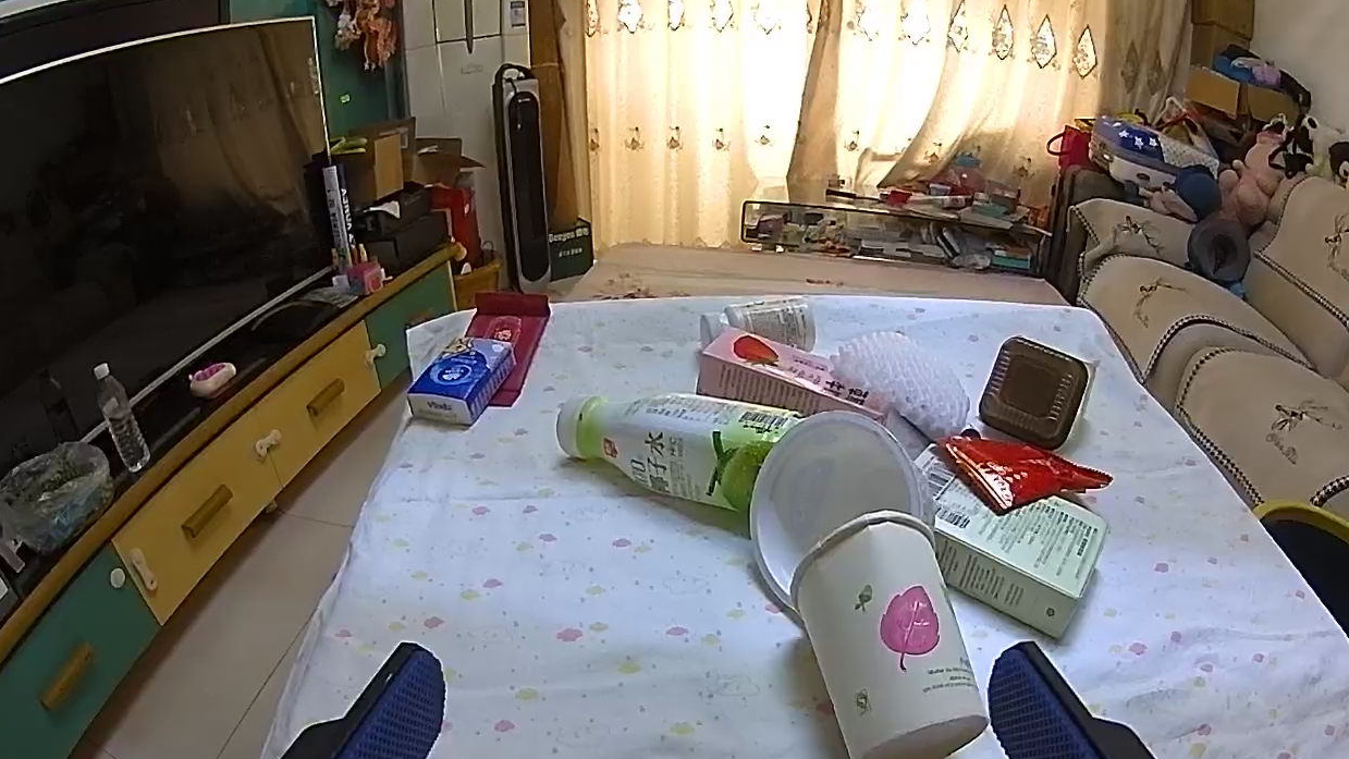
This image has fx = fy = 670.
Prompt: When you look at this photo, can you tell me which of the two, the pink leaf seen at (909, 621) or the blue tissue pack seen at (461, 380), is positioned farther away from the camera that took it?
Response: That would be the blue tissue pack.

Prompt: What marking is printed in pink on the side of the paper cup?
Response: A pink leaf

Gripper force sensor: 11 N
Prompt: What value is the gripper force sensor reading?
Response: The gripper force sensor is reading 11 N.

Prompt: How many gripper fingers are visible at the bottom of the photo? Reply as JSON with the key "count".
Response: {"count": 2}

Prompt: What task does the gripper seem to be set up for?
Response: Picking up or sorting tabletop items

